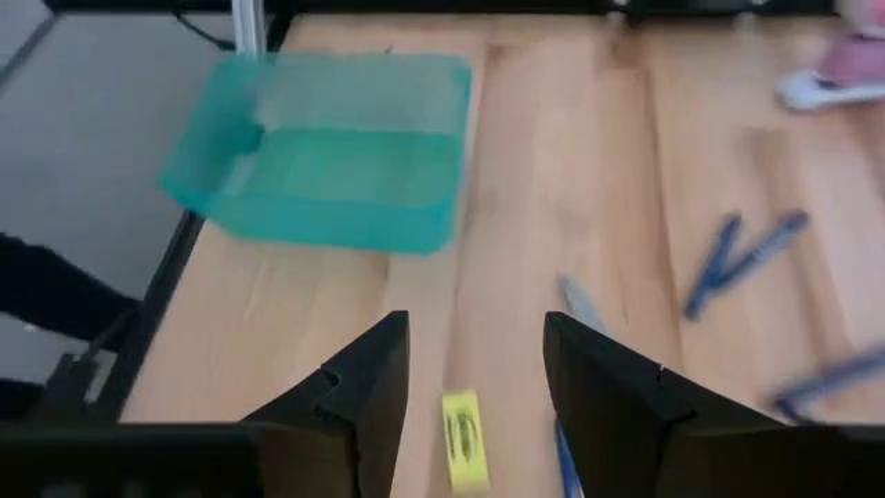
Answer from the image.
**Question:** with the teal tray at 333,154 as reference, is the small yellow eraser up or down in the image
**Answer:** down

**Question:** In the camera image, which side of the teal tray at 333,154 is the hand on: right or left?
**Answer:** right

